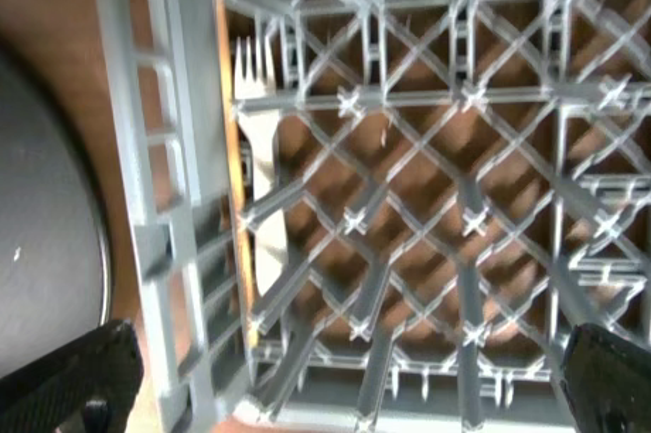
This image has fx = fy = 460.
By how much, and which way, is the white fork off to the side of the gripper (millimetres)? A rough figure will do. Return JSON. Count left as positive.
=> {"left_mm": 60}
Going 400 mm along the direction the fingers point: short of the white fork still? Return JSON.
=> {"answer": false}
How much should the hand move up or down, in its own frame, to line up with the white fork (millimetres)? A rough figure will do. Return JSON. Use signs: + is down.
=> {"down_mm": -7}
